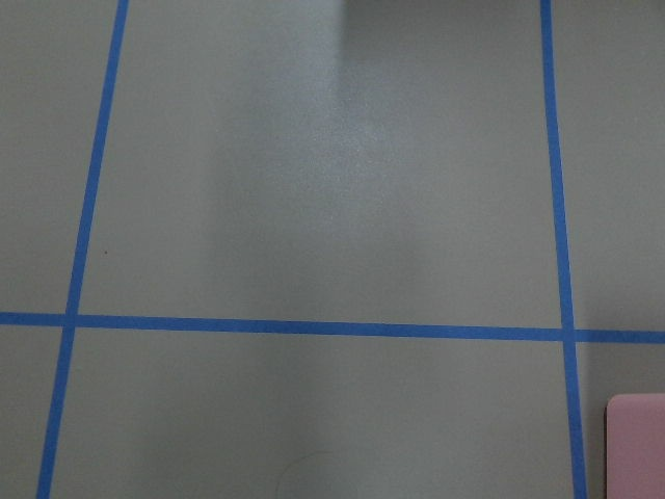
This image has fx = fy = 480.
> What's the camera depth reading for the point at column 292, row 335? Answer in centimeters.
38 centimeters
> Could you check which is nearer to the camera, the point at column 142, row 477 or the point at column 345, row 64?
The point at column 142, row 477
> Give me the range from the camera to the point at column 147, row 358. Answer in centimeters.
38 centimeters
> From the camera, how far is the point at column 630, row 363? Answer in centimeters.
38 centimeters
